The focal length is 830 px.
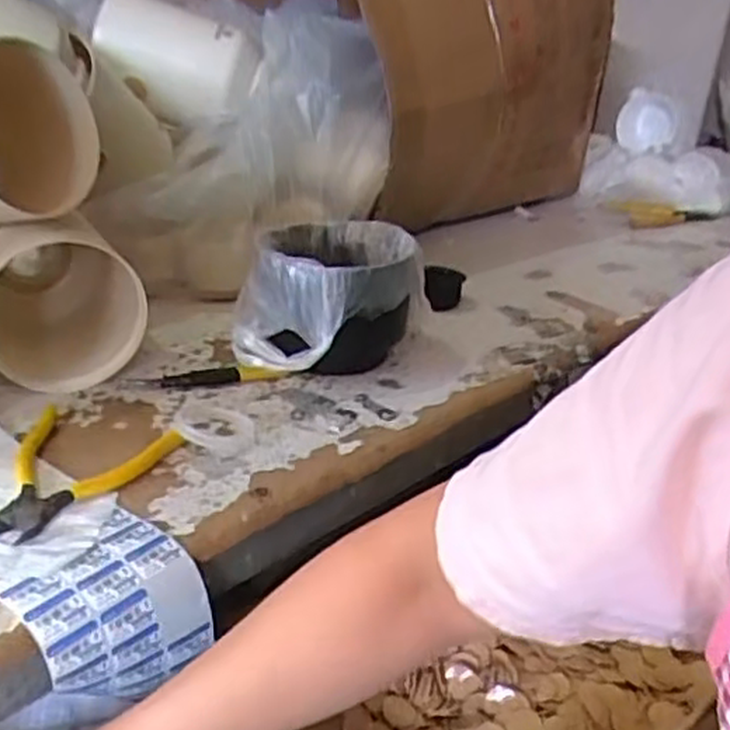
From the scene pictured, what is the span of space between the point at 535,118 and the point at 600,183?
28.7 centimetres

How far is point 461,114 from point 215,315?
1.337ft

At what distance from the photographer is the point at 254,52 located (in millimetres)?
997

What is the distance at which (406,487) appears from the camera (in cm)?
68.2

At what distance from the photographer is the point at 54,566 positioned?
49.0 cm

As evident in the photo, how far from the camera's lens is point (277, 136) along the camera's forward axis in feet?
2.934

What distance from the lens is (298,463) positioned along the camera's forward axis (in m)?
0.621

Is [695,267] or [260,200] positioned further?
[695,267]

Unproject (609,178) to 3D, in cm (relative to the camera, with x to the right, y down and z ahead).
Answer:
(41.9, -31.8, 145.3)

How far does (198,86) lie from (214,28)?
0.440 feet

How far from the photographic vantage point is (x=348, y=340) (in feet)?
2.391

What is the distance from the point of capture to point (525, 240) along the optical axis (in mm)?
1241

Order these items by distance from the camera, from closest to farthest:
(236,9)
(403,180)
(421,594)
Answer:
(421,594), (403,180), (236,9)

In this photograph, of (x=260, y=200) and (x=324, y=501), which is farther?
(x=260, y=200)

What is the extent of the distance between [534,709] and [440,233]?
2.221 feet

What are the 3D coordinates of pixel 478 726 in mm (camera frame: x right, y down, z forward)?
(100, 320, 722)

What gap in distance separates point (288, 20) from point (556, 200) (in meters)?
0.587

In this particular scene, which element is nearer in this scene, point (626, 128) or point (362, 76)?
point (362, 76)

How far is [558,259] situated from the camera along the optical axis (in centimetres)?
112.8

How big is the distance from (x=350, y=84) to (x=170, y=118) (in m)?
0.229

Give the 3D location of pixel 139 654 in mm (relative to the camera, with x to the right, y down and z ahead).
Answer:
(-139, 179, 497)

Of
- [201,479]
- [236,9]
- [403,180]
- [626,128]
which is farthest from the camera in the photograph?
[626,128]

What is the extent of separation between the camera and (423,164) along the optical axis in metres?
1.056
